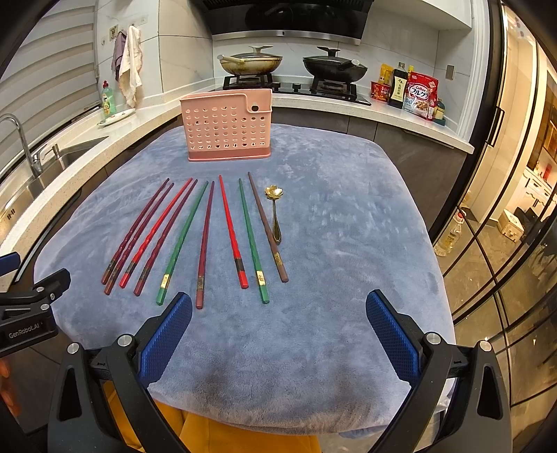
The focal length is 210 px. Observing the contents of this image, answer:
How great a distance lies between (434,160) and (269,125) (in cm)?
83.3

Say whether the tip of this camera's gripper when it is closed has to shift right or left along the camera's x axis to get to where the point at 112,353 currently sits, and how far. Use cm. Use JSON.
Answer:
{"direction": "left", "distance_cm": 6.3}

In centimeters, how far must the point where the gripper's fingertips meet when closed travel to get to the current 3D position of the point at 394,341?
7.3

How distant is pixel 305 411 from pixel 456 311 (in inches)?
45.26

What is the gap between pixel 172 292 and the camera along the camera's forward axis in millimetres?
223

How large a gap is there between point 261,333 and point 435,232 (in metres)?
1.328

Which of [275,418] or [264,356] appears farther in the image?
[264,356]

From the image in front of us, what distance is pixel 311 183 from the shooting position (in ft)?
1.269

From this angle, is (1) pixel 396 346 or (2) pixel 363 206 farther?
(2) pixel 363 206

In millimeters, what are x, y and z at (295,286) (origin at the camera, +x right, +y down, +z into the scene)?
(18, 59, 241)

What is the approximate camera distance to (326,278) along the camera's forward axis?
0.816 ft

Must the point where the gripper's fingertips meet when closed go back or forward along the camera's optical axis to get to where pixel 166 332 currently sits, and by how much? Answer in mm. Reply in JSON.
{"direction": "back", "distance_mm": 51}

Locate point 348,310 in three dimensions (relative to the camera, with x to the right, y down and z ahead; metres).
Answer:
(0.076, 0.084, 0.220)

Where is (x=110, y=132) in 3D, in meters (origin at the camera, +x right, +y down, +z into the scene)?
(-0.603, -0.363, 0.524)

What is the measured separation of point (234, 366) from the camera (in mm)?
173

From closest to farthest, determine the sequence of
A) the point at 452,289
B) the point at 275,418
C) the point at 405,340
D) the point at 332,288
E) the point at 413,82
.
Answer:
1. the point at 405,340
2. the point at 275,418
3. the point at 332,288
4. the point at 413,82
5. the point at 452,289

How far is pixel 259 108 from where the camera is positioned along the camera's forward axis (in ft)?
1.360

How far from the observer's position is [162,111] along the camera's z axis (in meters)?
0.628

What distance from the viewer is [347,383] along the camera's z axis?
0.163 metres

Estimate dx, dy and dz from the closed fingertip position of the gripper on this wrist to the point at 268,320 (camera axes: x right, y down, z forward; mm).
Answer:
(-13, 52, 82)

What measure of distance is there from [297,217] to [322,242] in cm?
5.7

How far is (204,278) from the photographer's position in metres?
0.239

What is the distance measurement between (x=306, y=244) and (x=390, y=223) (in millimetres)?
154

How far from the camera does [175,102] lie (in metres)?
0.747

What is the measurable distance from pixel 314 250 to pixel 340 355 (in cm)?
13.7

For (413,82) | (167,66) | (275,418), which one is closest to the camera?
(275,418)

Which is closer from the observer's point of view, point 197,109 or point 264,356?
point 264,356
